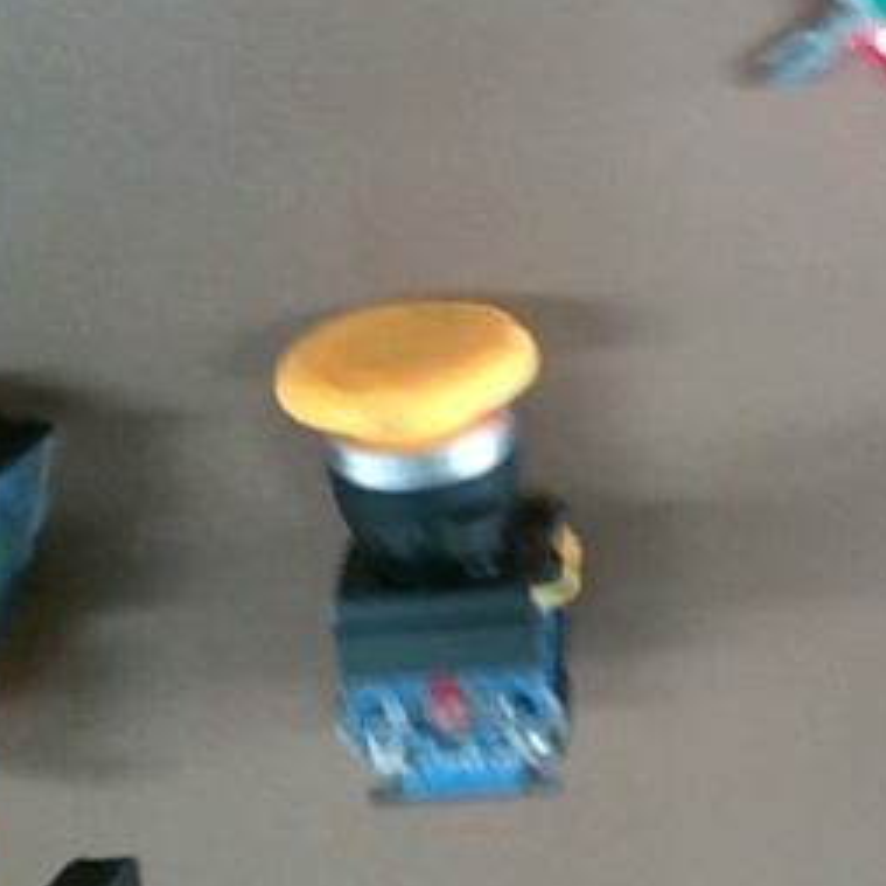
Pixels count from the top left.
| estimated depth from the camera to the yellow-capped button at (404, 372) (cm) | 20.2 |
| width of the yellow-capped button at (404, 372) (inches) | 1.5 |
